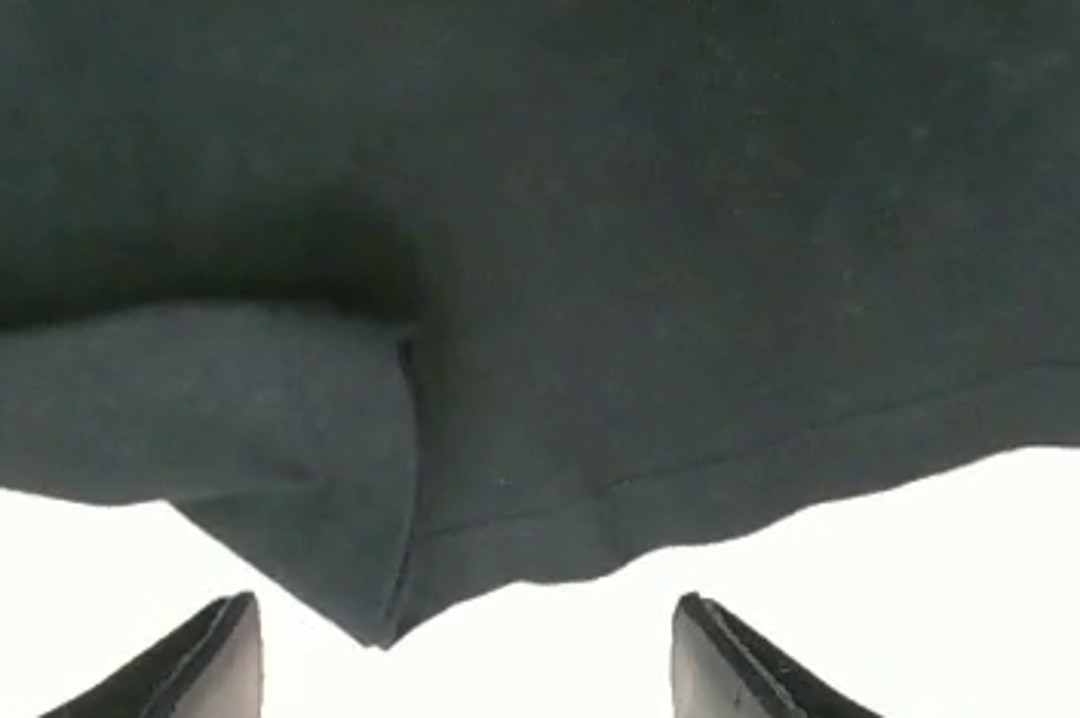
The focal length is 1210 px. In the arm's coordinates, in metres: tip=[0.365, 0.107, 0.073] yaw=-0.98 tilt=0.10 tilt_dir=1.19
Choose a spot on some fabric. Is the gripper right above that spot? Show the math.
Fabric: pixel (461, 154)
Going straight down, the gripper lands at: (490, 312)
Gap right in the image ≈ -0.004 m
Gap up in the image ≈ 0.028 m
Image right, in the arm's axes = (cos(yaw), sin(yaw)) = (cos(-0.98), sin(-0.98)) = (0.557, -0.830)
Image up, in the arm's axes = (-sin(yaw), cos(yaw)) = (0.830, 0.557)
Move = gap right * image right + gap up * image up = -0.004 * (0.557, -0.830) + 0.028 * (0.830, 0.557) = (0.021, 0.019) m
Target = tip + move = (0.365, 0.107) + (0.021, 0.019) = (0.386, 0.126) m
Length of the move = sqrt(0.021^2 + 0.019^2) = 0.028 m
Lined up (within 0.02 m)? 0.028 >= 0.02, so no
